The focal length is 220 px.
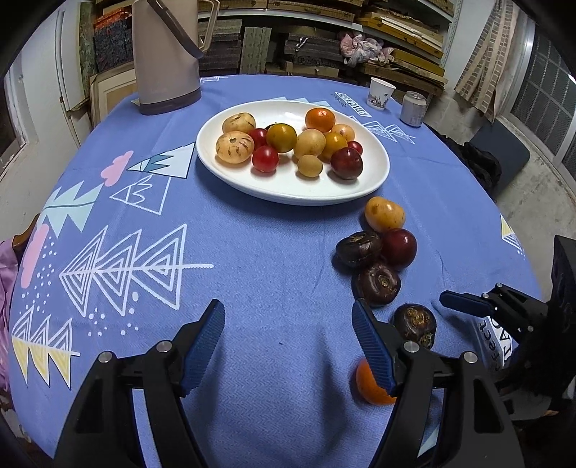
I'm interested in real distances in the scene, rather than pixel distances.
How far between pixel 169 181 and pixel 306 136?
0.179 m

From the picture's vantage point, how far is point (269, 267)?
7.58 inches

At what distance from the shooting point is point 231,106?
384mm

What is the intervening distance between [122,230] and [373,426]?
0.299 meters

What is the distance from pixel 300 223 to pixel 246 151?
0.105 metres

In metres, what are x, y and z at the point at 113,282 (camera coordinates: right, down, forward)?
(-0.165, 0.035, 0.159)

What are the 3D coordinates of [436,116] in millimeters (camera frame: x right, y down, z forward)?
(1221, -1074, 1304)

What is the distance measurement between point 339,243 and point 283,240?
5.3cm

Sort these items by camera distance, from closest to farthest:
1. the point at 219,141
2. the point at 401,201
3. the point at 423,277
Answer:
the point at 423,277 → the point at 219,141 → the point at 401,201

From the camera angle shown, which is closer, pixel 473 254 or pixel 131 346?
pixel 131 346

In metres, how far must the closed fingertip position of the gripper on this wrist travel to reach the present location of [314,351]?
0.056

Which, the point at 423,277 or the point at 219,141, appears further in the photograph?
the point at 219,141

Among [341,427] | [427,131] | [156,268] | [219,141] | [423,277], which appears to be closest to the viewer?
[341,427]

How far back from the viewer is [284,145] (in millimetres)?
241

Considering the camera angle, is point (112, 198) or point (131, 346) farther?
point (112, 198)

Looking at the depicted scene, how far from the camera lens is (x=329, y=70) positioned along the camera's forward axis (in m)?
1.098

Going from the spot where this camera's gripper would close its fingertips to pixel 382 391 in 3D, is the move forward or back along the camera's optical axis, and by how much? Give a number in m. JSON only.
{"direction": "back", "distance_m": 0.019}

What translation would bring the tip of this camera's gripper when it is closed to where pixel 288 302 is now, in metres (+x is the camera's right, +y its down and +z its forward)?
(0.000, 0.012, 0.046)

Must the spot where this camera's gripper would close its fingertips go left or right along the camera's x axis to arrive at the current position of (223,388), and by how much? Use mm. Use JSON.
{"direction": "left", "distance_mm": 47}

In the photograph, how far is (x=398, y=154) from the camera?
349 millimetres

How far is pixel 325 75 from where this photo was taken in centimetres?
112.9

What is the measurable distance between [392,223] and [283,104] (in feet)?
0.929

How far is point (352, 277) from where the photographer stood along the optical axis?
197mm

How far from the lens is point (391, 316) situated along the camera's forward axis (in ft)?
0.584

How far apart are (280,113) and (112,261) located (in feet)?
1.111

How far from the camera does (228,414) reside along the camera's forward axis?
0.118 meters

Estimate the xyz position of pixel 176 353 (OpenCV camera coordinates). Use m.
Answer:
(-0.044, 0.043, 0.071)
